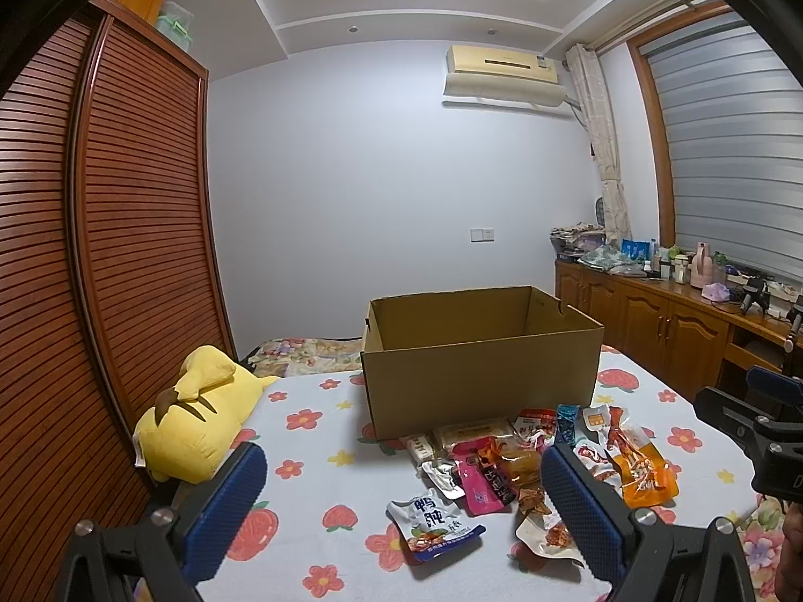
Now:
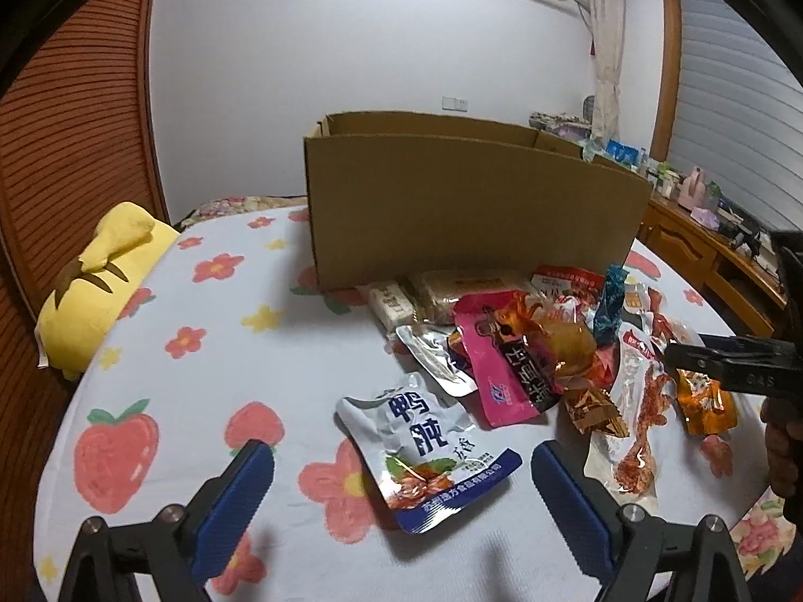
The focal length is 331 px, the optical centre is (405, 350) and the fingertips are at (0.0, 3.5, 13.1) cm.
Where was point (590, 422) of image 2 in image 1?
[527, 507]
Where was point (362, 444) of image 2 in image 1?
[400, 525]
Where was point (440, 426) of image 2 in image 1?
[441, 514]
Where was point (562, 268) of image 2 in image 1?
[535, 410]
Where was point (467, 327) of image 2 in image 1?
[461, 461]
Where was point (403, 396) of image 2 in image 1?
[422, 499]
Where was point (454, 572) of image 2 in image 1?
[445, 586]
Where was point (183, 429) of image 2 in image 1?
[293, 518]
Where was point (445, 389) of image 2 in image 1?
[446, 495]
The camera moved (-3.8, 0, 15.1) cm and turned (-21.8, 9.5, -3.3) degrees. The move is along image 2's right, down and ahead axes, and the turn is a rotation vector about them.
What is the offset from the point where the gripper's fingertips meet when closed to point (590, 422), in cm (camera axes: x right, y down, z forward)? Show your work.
Match in image 1: (527, 507)
Lens distortion: noticeable, but triangulation still works here
Without the rotation = (527, 507) rotated by (21.8, -9.5, 3.3) degrees = (454, 371)
Shift in x = 454 - 590 = -136 px
Pixels from centre = 454 - 405 = 49 px
Depth = (focal length * move right - pixels from centre * move ahead) / shift = (331 * (-3.8) - 49 * 15.1) / (-136) = (-1257.8 - 739.9) / (-136) = -1997.7 / (-136) = 14.7 cm
Right of the camera: about 9.5 cm
Down from the camera: about 3.7 cm
Offset = (right, down, depth) - fingertips = (9.5, 3.7, 14.7) - (0.0, 3.5, 13.1) = (9.5, 0.2, 1.6) cm
Between the fingers? no
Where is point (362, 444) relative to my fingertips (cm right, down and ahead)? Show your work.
Match in image 1: (400, 525)
Lens distortion: too large to triangulate
Estimated depth: about 15.5 cm
Right of the camera: about -2.1 cm
Down from the camera: about 4.6 cm
Offset = (right, down, depth) - fingertips = (-2.1, 4.6, 15.5) - (0.0, 3.5, 13.1) = (-2.1, 1.1, 2.4) cm
Between the fingers? no
